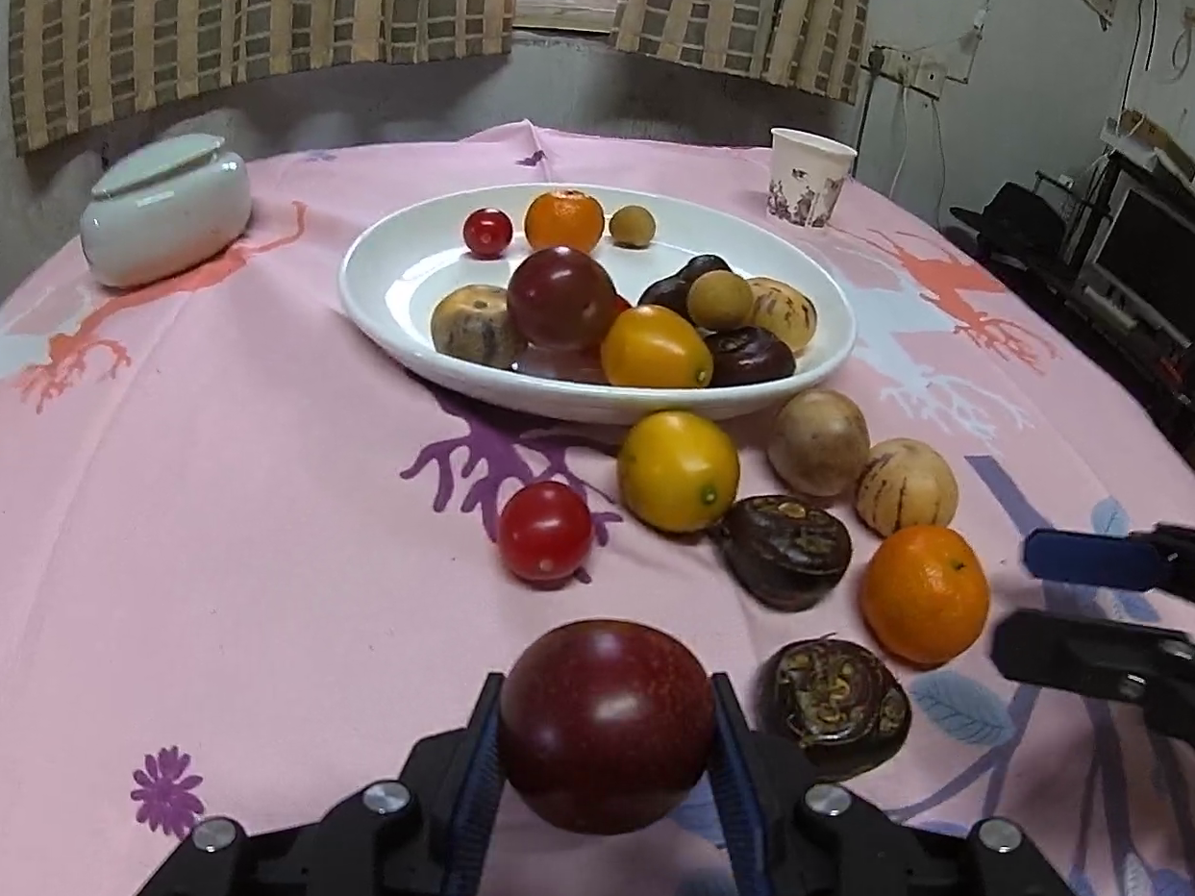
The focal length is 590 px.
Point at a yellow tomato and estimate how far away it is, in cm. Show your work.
Position in the image: (680, 484)
Endpoints: (678, 411), (678, 535)
Apparent span = 535 − 411 = 124 px
Physical span ≈ 3.8 cm
Depth = focal length × physical span ÷ apparent span = 590 × 3.8 ÷ 124 = 18.1 cm
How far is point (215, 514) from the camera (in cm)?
17.5
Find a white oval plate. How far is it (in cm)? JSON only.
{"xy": [404, 258], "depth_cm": 28.0}
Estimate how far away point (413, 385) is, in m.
0.21
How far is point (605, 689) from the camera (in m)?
0.09
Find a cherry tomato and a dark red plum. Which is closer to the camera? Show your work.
Cherry tomato: pixel (544, 534), depth ≈ 16.4 cm
Dark red plum: pixel (605, 726), depth ≈ 8.9 cm
Depths: 8.9 < 16.4
Answer: dark red plum
